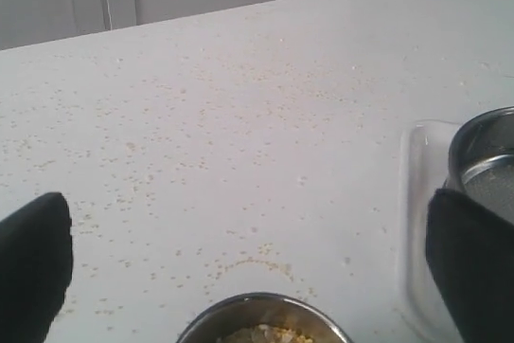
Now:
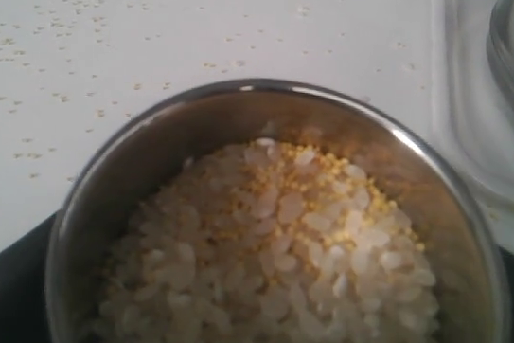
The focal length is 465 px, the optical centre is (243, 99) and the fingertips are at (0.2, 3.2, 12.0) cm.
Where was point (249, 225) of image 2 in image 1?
out of view
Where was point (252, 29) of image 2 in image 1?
[262, 199]
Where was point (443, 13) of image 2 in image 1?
[407, 185]
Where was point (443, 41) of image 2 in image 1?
[406, 211]
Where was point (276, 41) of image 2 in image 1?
[280, 208]
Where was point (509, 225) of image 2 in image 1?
out of view
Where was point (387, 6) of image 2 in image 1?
[367, 173]
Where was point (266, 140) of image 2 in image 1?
[264, 326]
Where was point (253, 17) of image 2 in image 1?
[263, 188]
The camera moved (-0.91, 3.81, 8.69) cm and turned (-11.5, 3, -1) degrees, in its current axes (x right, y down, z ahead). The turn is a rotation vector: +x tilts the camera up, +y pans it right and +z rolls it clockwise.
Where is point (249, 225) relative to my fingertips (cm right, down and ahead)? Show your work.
In image 1: out of view, so can't triangulate
Depth ≈ 8.4 cm
Right of the camera = (x − centre x) × depth ÷ focal length = (249 − 243) × 8.4 ÷ 465 = 0.1 cm
Down from the camera = (y − centre y) × depth ÷ focal length = (225 − 99) × 8.4 ÷ 465 = 2.3 cm
Offset = (right, down, depth) − fingertips = (0.1, 2.3, 8.4) − (0.2, 3.2, 12.0) = (-0.1, -0.9, -3.6) cm
If I closed now, would that point be between the fingertips? no
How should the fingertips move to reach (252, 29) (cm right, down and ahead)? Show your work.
In image 1: (262, 199)
Lens distortion: small
Without the rotation = (262, 199) rotated by (11.5, -3, 1) degrees = (237, 104)
Shift in y = 104 − 29 = 75 px
Pixels from centre = 104 − 99 = 5 px
Depth = (focal length × move down − pixels from centre × move ahead) ÷ shift = (465 × 3.81 − 5 × 8.69) ÷ 75 = (1771.65 − 43.45) ÷ 75 = 1728.2 ÷ 75 = 23.0 cm
Right of the camera = (x − centre x) × depth ÷ focal length = (252 − 243) × 23.0 ÷ 465 = 0.4 cm
Down from the camera = (y − centre y) × depth ÷ focal length = (29 − 99) × 23.0 ÷ 465 = -3.5 cm
Offset = (right, down, depth) − fingertips = (0.4, -3.5, 23.0) − (0.2, 3.2, 12.0) = (0.2, -6.7, 11.0) cm
If I closed now, would that point be between the fingertips? no
